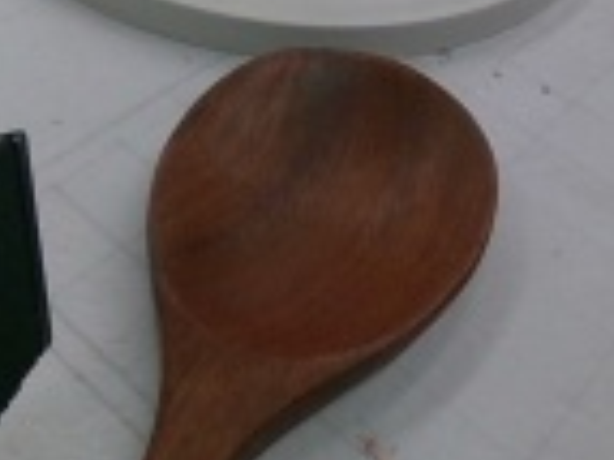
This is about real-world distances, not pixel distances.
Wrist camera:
The distance from point 367,337 to point 410,251 is 0.024m.
The Euclidean distance from point 603,341 to point 504,118 measures 0.069m.
The camera is separated from point 410,251 by 0.198m.
